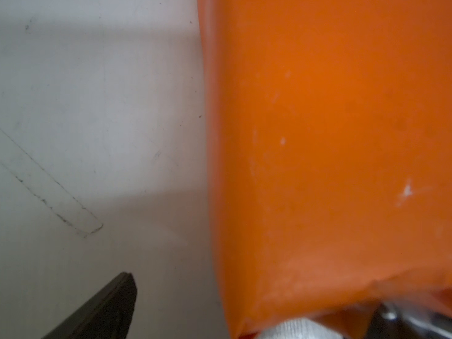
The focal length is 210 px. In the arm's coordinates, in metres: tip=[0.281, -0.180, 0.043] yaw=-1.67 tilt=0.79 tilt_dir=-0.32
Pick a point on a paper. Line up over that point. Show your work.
Paper: pixel (355, 145)
Going straight down, the gripper lands at: (224, 274)
Gap right in the picture ≈ 0.037 m
Gap up in the picture ≈ 0.051 m
Picture right, in the arm's axes = (cos(yaw), sin(yaw)) = (cos(-1.67), sin(-1.67)) = (-0.099, -0.995)
Picture up, in the arm's axes = (-sin(yaw), cos(yaw)) = (0.995, -0.099)
Move = gap right × picture right + gap up × picture up = 0.037 × (-0.099, -0.995) + 0.051 × (0.995, -0.099) = (0.047, -0.042) m
Goal = tip + move = (0.281, -0.180) + (0.047, -0.042) = (0.328, -0.222) m
Distance to move = √(0.047² + (-0.042)²) = 0.063 m
Lined up to begin with (within 0.02 m)? 0.063 ≥ 0.02, so no
